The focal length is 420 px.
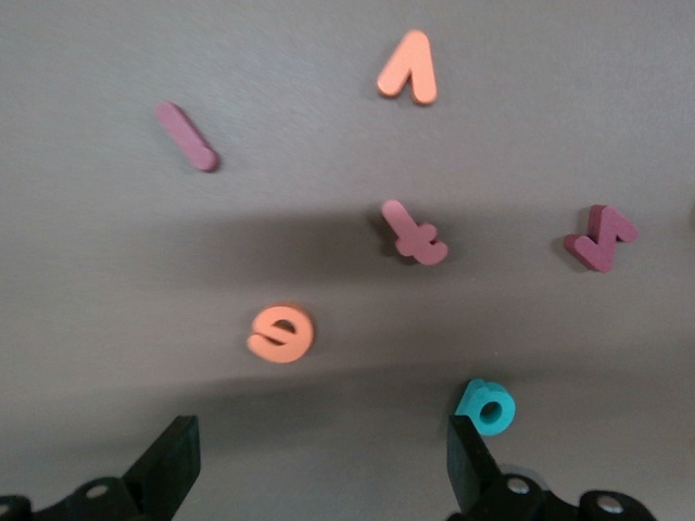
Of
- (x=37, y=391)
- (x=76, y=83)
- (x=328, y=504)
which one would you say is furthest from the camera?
(x=328, y=504)

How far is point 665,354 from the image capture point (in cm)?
20.4

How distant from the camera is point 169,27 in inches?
6.02

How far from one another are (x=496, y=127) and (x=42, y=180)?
180mm

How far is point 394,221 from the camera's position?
0.170 m

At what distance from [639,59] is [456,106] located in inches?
3.08

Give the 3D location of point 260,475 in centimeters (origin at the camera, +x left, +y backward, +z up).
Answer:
(4.3, -19.8, -10.0)

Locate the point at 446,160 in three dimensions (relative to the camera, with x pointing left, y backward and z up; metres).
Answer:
(-0.039, -0.173, 0.043)

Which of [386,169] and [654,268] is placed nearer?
[386,169]

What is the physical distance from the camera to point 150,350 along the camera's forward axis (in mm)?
179

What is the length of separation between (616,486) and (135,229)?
10.51 inches

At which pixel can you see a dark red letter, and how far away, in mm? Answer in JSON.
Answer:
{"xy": [601, 237], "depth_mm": 179}

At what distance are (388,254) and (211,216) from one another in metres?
0.074

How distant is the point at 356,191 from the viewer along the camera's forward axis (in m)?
0.172

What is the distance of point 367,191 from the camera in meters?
0.173

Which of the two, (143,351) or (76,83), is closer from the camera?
(76,83)

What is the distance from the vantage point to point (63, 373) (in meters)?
0.178

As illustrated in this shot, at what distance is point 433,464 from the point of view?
206 mm
